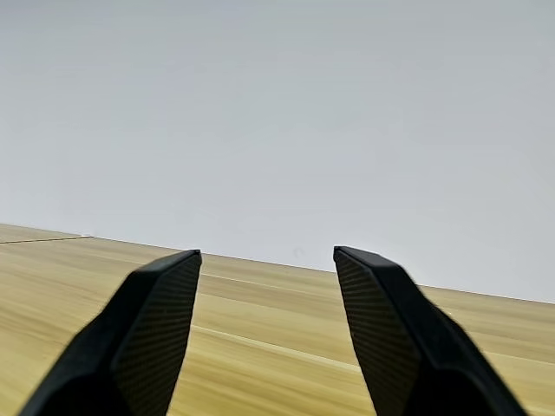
> Give me the direct distance from point (166, 283) to point (494, 385). In metres, please. Answer in a sentence.
Measured point to point, point (166, 283) and point (494, 385) are 0.07m apart.
> What's the 3D distance point (127, 206) to point (433, 185)? In metres, please. Answer in a sentence.
The 3D distance between point (127, 206) and point (433, 185) comes to 0.73m.
> From the camera, how far is point (127, 206)? In metres, please. Answer in a sentence.
Point (127, 206) is at a depth of 0.71m.
> Which is at less depth: point (268, 246) or point (494, 385)? Answer in a sentence.
Looking at point (268, 246) and point (494, 385), the camera sits closer to point (494, 385).
> Estimate the camera's range to point (353, 111). In metres, please. Answer in a sentence.
Looking through the camera, point (353, 111) is about 0.52m away.
